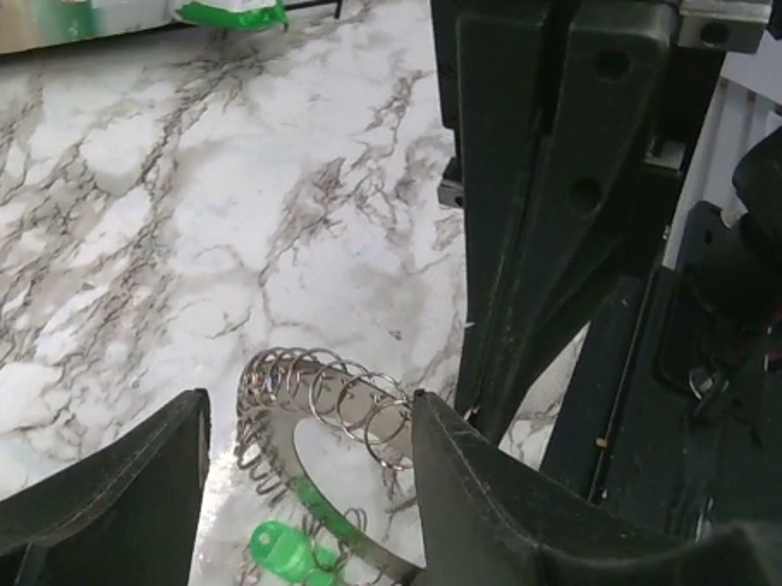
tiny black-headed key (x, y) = not in frame
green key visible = yes
